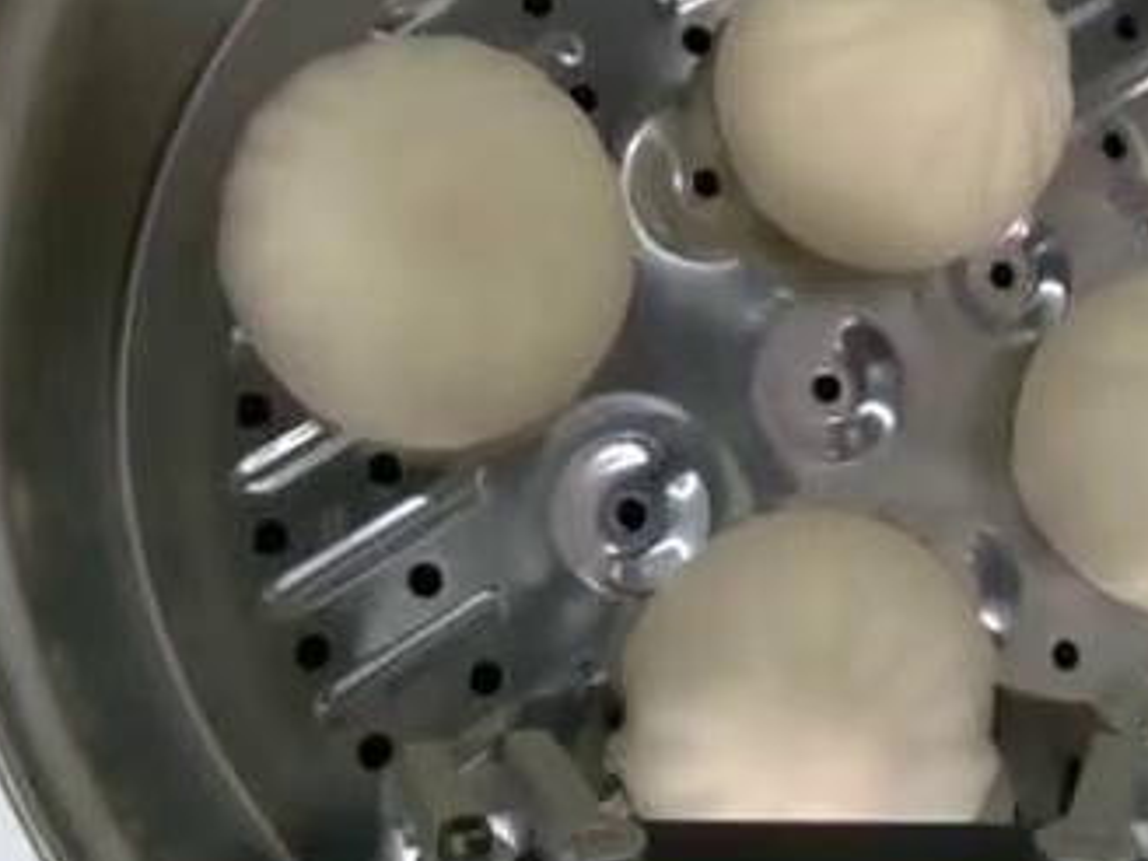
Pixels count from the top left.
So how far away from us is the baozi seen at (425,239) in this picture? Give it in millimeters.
187 millimeters

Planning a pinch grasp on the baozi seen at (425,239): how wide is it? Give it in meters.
0.070 meters

